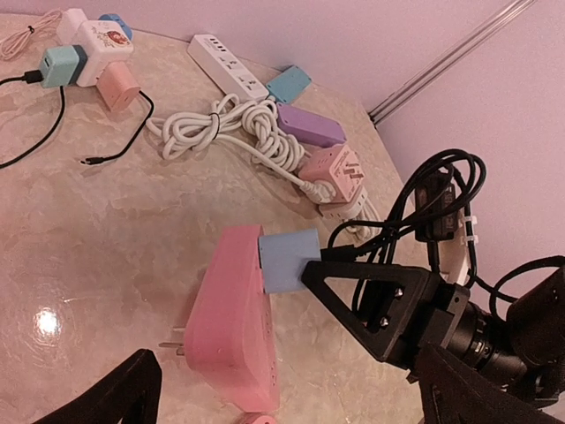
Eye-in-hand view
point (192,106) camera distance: 40.4 centimetres
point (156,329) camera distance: 24.9 centimetres
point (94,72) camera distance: 27.3 centimetres
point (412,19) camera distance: 54.1 centimetres
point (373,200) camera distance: 58.5 centimetres
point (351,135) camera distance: 66.1 centimetres
